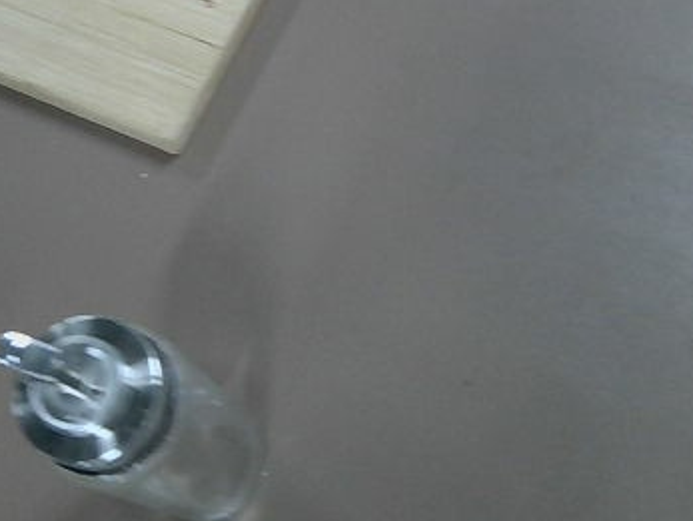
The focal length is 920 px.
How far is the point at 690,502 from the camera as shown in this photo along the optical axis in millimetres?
432

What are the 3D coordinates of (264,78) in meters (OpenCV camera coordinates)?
(-0.047, -0.104, 0.525)

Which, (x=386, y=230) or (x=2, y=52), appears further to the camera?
(x=2, y=52)

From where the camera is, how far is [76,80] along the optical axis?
51.9 centimetres

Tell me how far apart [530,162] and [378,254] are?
0.310ft

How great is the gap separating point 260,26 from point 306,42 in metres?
0.030

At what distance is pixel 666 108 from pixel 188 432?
31.2 centimetres

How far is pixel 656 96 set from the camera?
49.9 centimetres

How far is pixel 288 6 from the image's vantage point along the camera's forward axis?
21.22 inches

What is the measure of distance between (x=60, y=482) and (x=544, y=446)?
0.241 meters

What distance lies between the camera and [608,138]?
19.44 inches

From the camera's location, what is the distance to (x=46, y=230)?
0.507 m

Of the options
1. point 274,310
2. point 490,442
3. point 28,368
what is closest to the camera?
point 28,368

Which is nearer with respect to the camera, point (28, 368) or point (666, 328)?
point (28, 368)

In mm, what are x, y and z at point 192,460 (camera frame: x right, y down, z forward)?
(-59, 76, 351)

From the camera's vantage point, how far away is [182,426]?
32.6 centimetres

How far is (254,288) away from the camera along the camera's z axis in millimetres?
486

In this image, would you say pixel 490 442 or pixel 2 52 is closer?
pixel 490 442

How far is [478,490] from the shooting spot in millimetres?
442

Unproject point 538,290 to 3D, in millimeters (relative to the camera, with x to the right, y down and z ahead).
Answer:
(97, 15, 471)

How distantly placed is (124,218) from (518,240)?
0.213m

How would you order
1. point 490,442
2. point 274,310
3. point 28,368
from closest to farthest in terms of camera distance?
1. point 28,368
2. point 490,442
3. point 274,310

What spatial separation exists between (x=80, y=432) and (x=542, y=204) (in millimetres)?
279
